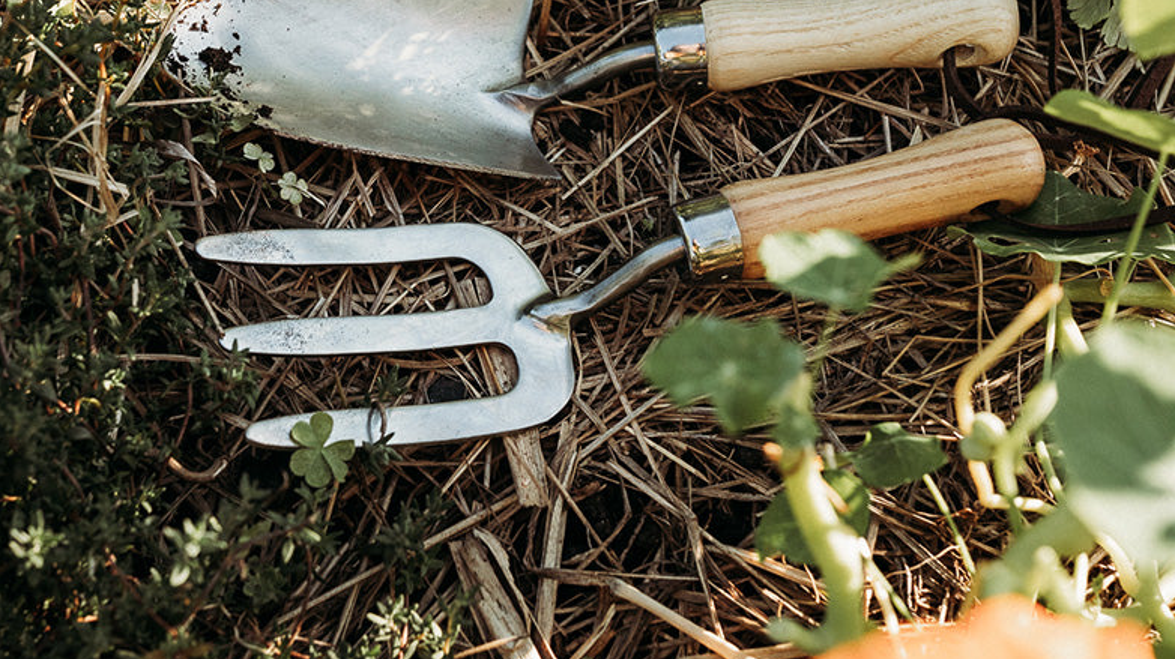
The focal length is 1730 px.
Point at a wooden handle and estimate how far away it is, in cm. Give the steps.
Pixel: (860, 30)
Opposite edges: (706, 45), (1017, 12)
Size in the image = √((1017 − 706)² + (45 − 12)²) = 313 px
True size ≈ 10.5 cm
Distance = focal length × true size ÷ size in the image = 1730 × 10.5 ÷ 313 = 58.0 cm
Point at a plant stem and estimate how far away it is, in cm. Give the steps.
Pixel: (830, 544)
Opposite edges: (798, 449), (858, 637)
Size in the image = √((858 − 798)² + (637 − 449)²) = 197 px
True size ≈ 5.0 cm
Distance = focal length × true size ÷ size in the image = 1730 × 5.0 ÷ 197 = 43.9 cm
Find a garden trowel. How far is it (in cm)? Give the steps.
Pixel: (475, 35)
Opposite edges: (167, 60), (1017, 29)
Size in the image = √((1017 − 167)² + (60 − 29)²) = 851 px
True size ≈ 29.3 cm
Distance = focal length × true size ÷ size in the image = 1730 × 29.3 ÷ 851 = 59.6 cm
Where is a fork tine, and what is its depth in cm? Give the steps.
Pixel: (421, 419)
Opposite edges: (247, 434), (562, 404)
Size in the image = √((562 − 247)² + (434 − 404)²) = 316 px
True size ≈ 10.2 cm
Distance = focal length × true size ÷ size in the image = 1730 × 10.2 ÷ 316 = 55.8 cm
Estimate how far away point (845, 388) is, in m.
0.568
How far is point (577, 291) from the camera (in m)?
0.585
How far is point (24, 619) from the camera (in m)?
0.481
